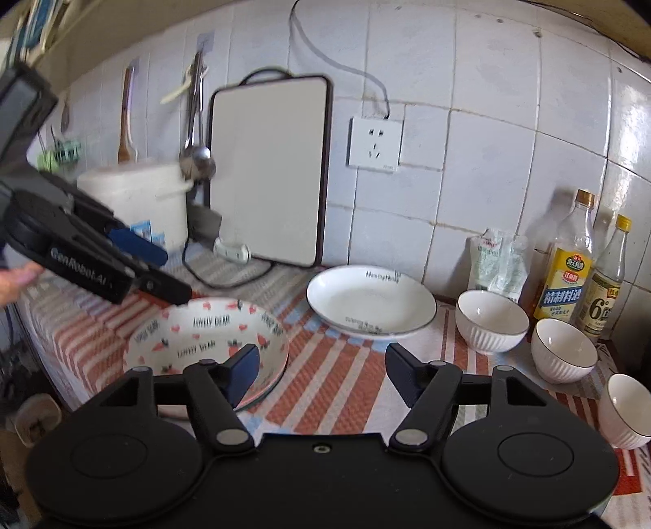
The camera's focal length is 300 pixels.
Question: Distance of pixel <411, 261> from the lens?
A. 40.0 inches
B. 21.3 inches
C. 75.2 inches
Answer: B.

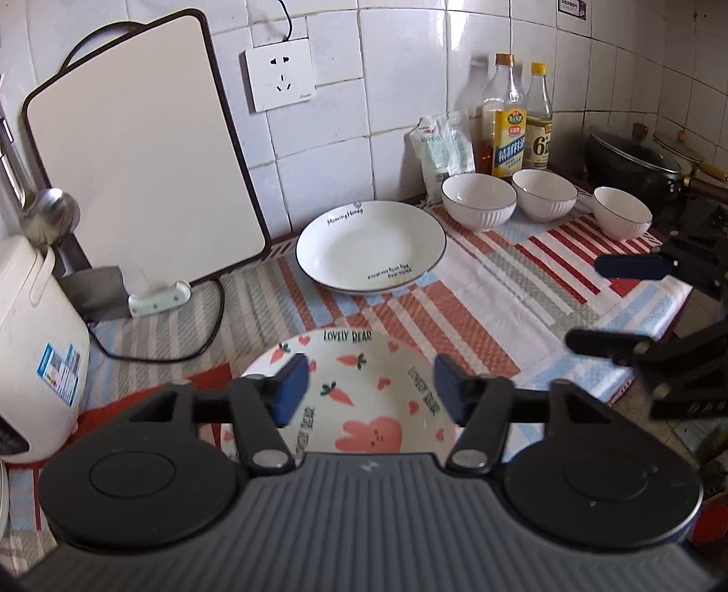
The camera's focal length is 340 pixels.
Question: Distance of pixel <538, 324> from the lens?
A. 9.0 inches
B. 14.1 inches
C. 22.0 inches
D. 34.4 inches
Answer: B.

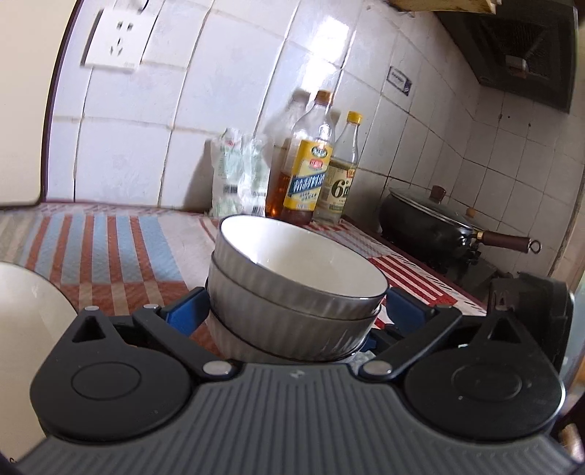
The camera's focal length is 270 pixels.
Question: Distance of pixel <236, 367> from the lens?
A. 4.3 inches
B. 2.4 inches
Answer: B.

